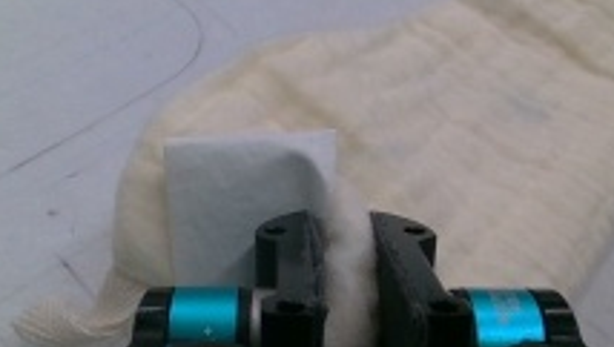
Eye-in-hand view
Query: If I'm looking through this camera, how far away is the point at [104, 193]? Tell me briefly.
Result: Roughly 14.8 centimetres.
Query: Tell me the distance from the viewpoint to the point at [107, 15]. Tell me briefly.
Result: 19.5 centimetres from the camera.
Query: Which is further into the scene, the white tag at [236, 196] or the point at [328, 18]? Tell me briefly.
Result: The point at [328, 18], by depth.
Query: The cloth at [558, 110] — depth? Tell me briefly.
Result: Maybe 17.4 centimetres.
